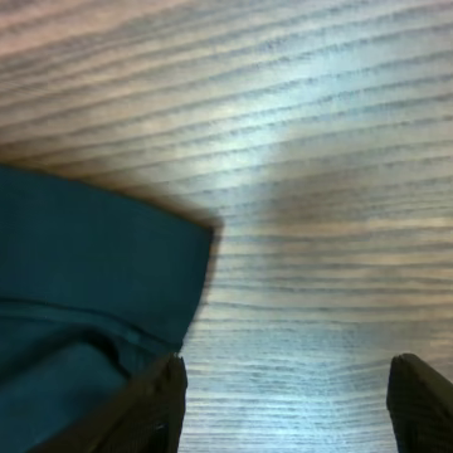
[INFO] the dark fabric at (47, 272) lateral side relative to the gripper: left
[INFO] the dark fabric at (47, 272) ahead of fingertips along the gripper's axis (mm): 108
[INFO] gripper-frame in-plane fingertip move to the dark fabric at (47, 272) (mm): left: 124, then down: 38
